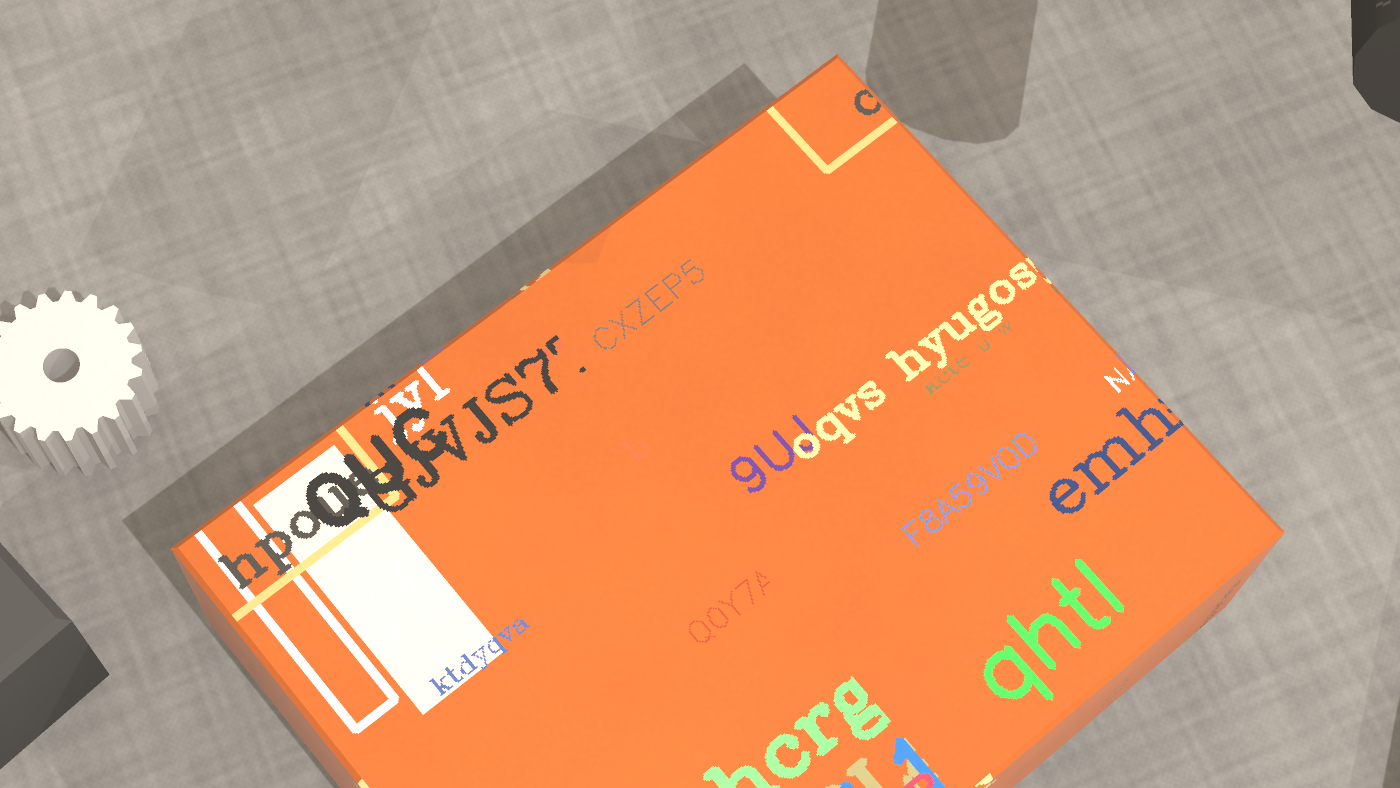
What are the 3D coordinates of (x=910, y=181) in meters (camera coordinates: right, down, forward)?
(0.030, -0.030, 0.383)

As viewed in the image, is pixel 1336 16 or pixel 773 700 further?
pixel 1336 16

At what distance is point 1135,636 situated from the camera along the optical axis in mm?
361

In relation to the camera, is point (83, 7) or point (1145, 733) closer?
point (1145, 733)

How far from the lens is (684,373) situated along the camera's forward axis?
372 mm

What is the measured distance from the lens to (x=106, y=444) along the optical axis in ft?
1.305

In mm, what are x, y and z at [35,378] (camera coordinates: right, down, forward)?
(-98, -2, 393)

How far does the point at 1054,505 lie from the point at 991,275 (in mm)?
35

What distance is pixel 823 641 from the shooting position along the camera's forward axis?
1.178 ft

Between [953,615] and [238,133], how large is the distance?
144mm

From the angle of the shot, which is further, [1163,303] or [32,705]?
[1163,303]

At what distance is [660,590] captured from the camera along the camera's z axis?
361 mm

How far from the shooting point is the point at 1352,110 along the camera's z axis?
1.423 feet

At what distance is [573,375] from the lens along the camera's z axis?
1.217 ft

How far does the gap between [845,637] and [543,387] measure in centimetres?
5.4

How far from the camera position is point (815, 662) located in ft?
1.174

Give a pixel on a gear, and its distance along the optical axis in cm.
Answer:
(74,383), 39.3 cm

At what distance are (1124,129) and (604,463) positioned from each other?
11.6cm
